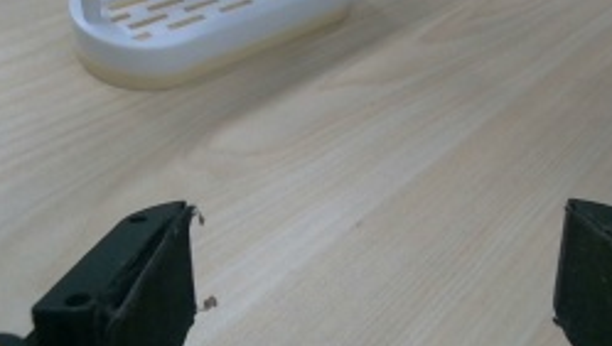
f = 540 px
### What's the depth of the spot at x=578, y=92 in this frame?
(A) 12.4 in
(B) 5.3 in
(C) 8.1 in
(A) 12.4 in

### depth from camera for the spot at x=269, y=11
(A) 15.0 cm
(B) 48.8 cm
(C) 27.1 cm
(C) 27.1 cm

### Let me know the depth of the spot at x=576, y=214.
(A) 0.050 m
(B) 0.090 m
(B) 0.090 m

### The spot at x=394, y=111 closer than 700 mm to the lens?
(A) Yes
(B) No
(A) Yes

